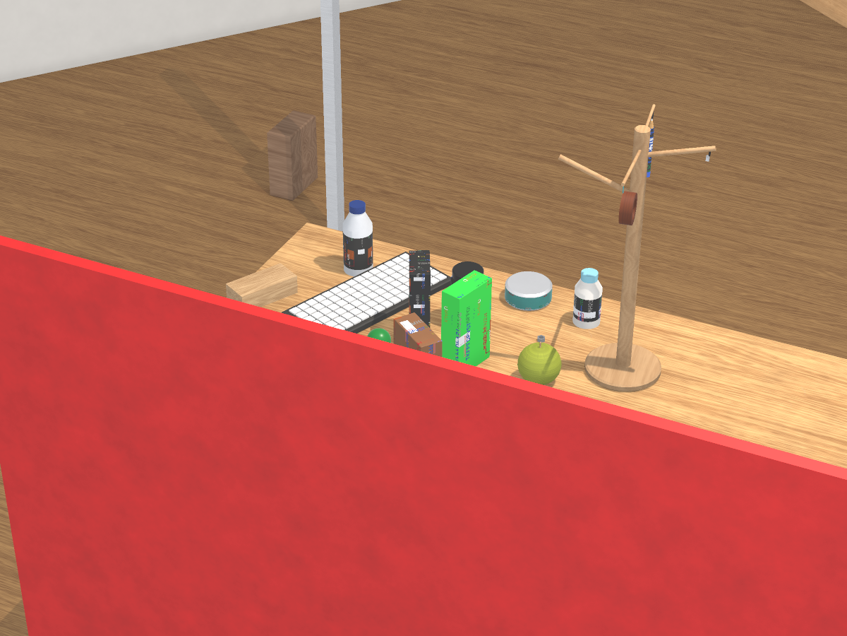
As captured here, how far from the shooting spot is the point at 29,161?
525.4 centimetres

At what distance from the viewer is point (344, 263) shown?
3247mm

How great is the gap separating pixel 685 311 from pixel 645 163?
6.150 ft

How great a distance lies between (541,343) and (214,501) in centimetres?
69.9

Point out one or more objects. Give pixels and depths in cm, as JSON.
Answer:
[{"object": "can", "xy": [528, 290], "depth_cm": 314.4}, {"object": "block", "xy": [263, 286], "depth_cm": 315.0}]

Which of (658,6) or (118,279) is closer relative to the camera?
(118,279)

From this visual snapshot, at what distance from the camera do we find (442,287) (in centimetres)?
320.6

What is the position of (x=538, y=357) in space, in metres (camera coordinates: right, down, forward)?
(0.191, 0.066, 2.925)

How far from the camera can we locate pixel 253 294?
123.39 inches

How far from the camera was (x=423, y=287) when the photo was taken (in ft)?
9.785

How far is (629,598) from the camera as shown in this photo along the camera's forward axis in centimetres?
223.6

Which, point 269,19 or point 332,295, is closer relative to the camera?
point 332,295

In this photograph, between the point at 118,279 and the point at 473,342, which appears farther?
the point at 473,342

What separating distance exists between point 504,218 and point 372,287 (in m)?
1.849

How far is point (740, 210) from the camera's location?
16.516ft

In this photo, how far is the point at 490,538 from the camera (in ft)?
7.509

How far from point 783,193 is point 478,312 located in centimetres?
238.8

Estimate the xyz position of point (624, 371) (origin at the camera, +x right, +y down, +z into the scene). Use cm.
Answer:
(34.0, 9.0, 297.7)
